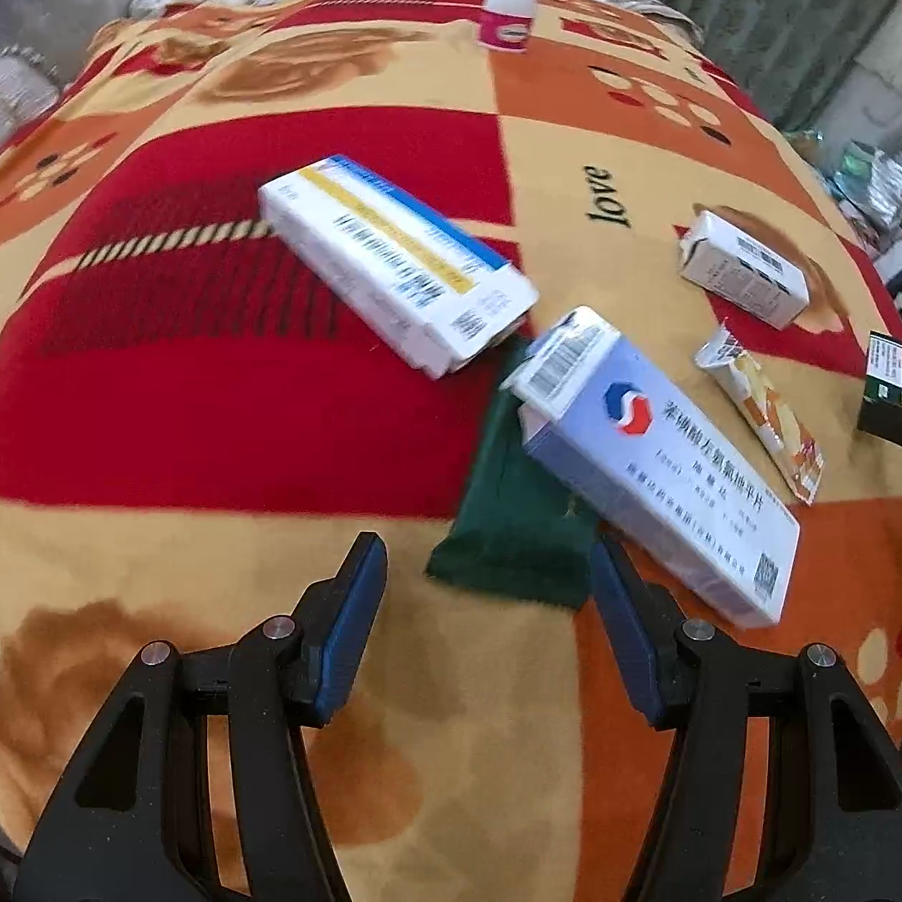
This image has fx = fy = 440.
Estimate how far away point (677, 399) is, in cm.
13.9
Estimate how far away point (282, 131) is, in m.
0.199
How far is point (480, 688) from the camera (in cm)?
11.8
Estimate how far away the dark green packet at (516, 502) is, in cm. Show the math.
Physical size ~ 4.2 cm
Edges: (468, 483), (595, 533)
Size in pixels = sqrt((595 - 468)**2 + (533 - 483)**2) = 136 px
Depth = focal length * physical size / size in pixels = 440 * 4.2 / 136 = 13.6 cm
